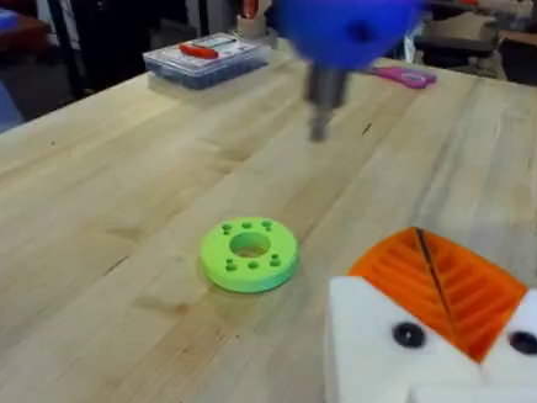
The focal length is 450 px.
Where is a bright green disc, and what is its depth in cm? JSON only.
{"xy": [248, 248], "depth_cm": 43.5}
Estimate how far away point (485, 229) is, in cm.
48.9
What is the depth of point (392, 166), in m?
0.59
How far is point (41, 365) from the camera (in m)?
0.33
